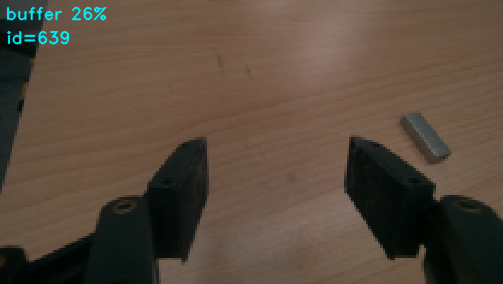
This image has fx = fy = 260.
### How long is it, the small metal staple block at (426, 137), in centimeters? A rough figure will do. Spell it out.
Four centimetres

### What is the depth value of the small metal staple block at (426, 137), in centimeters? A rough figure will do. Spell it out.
Seventeen centimetres

